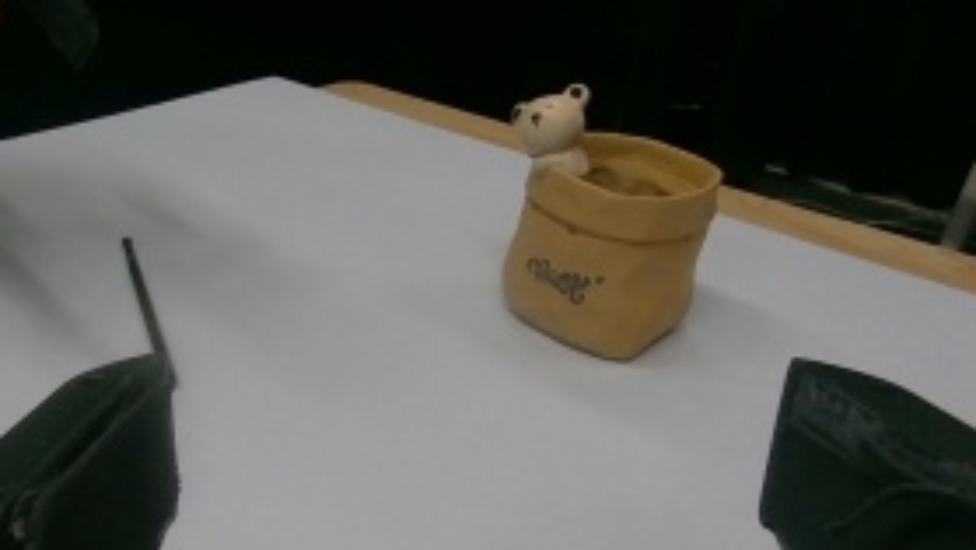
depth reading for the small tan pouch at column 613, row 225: 12 inches
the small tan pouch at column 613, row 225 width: 3 inches
